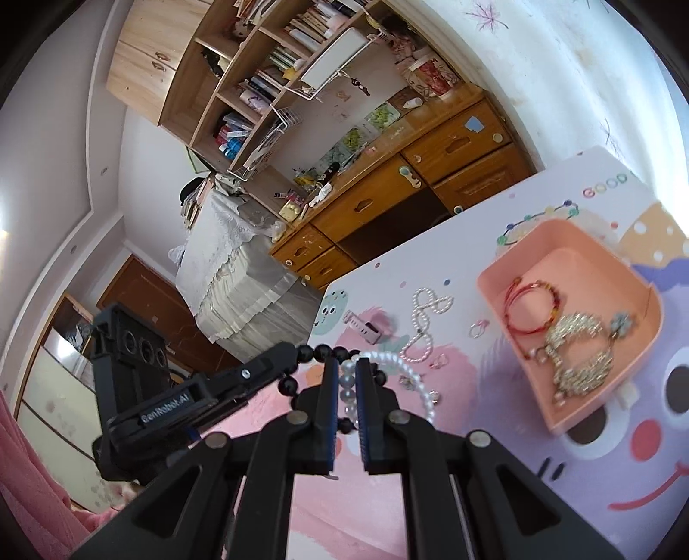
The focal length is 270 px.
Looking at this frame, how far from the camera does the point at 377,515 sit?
0.688 feet

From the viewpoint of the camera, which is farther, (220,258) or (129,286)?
(129,286)

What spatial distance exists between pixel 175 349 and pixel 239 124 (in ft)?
9.22

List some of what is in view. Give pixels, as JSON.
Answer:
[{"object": "red string bracelet", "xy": [532, 308]}, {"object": "white pearl bracelet", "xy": [390, 360]}, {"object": "black beads", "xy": [321, 353]}, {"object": "colourful bead bracelet", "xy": [538, 218]}, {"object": "pink tray", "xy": [603, 259]}]

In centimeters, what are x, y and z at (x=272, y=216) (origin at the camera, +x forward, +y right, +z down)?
(141.8, -42.1, -45.6)

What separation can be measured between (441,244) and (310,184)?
3.961ft

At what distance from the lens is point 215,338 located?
2220 millimetres

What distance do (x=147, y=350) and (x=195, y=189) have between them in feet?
5.31

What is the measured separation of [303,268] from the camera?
1.31m

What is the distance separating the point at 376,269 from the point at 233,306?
137.5 centimetres

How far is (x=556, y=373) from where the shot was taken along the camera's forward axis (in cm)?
16.5

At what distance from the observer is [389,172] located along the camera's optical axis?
2.611ft

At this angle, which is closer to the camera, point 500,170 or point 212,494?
point 212,494

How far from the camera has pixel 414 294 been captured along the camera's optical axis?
0.38 meters

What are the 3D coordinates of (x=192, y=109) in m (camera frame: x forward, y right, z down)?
(1.122, -0.957, -1.168)

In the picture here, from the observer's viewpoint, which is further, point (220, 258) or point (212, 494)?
point (220, 258)

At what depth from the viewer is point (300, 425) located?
0.07 m

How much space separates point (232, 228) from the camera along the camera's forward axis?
132.4 centimetres
